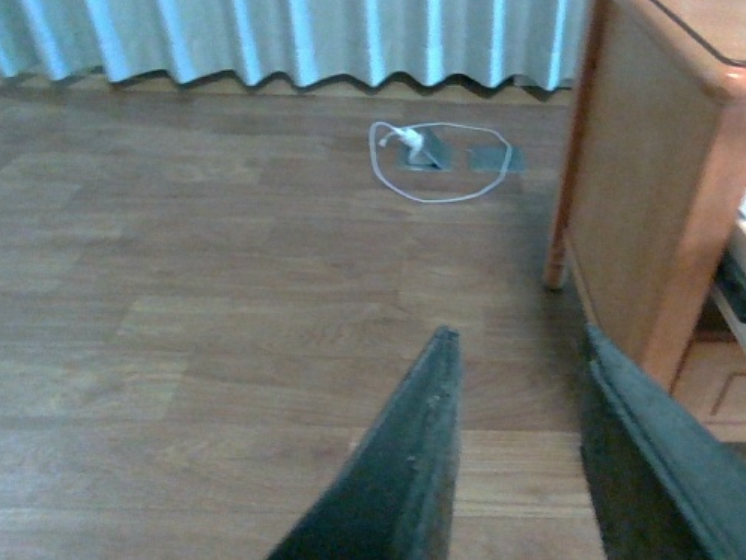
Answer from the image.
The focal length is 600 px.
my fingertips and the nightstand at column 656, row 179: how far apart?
436 mm in a straight line.
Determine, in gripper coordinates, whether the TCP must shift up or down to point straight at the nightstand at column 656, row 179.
Go down.
